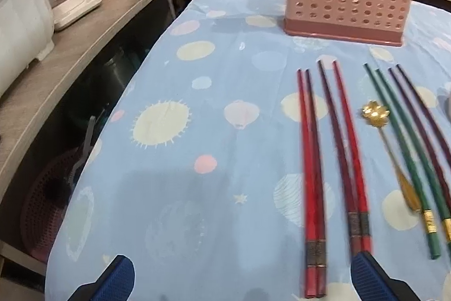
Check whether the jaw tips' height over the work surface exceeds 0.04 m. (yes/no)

Yes

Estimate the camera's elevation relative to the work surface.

About 0.181 m

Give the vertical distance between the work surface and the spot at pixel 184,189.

About 0.000 m

